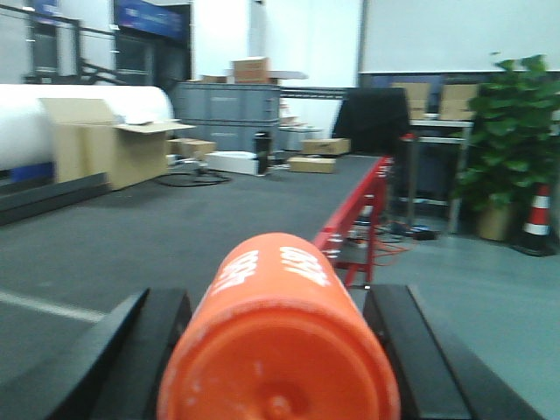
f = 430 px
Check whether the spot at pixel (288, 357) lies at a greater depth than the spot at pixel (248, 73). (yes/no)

No

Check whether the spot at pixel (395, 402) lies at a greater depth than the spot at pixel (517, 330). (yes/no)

No

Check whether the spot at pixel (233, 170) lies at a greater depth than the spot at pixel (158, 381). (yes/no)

Yes

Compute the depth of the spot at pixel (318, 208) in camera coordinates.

1.5 metres

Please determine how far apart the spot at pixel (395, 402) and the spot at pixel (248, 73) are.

2.8 metres

